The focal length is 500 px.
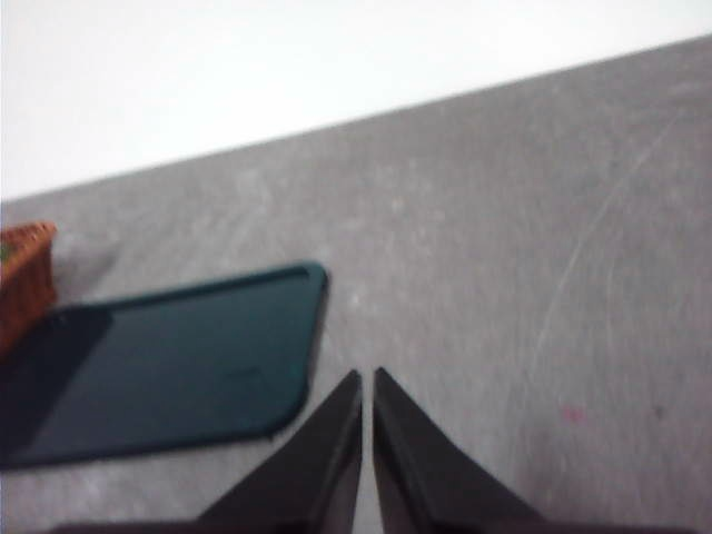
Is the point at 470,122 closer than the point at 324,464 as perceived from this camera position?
No

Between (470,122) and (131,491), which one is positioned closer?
(131,491)

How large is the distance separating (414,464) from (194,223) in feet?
1.708

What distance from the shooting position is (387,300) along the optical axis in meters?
0.352

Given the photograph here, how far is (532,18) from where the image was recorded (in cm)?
61.4

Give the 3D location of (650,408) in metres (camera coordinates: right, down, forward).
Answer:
(0.132, 0.066, 0.233)

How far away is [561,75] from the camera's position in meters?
0.638

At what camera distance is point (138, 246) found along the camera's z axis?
0.540 metres

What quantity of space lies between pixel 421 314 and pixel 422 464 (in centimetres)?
25.3

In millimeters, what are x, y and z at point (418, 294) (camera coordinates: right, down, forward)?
(38, 20, 349)

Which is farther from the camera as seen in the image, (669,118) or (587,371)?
(669,118)

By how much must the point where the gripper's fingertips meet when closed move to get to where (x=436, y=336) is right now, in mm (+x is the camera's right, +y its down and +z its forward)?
(43, 14, 187)

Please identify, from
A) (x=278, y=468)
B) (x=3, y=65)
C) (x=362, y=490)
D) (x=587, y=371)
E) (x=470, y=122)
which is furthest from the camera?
(x=3, y=65)

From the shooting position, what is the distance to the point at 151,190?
0.682 m

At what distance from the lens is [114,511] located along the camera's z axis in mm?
265

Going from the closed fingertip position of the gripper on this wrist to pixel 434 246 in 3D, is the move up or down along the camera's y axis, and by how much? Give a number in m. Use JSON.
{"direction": "up", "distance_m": 0.045}

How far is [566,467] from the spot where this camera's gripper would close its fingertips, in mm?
143

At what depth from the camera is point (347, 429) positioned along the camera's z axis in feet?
0.301

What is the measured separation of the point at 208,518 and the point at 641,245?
0.335 m

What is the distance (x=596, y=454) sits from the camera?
22.2cm

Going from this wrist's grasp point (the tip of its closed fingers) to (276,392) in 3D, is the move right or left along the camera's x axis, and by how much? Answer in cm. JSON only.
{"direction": "left", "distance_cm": 5.4}

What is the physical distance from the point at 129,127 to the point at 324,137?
29.2cm

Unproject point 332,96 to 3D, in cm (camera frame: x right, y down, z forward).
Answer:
(-4.5, -23.1, 68.4)

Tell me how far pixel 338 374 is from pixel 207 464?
0.285 feet

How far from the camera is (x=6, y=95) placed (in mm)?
718

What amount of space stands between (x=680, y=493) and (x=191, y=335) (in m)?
0.310

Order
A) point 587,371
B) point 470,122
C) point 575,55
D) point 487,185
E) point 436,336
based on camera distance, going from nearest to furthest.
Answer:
point 587,371 < point 436,336 < point 487,185 < point 470,122 < point 575,55
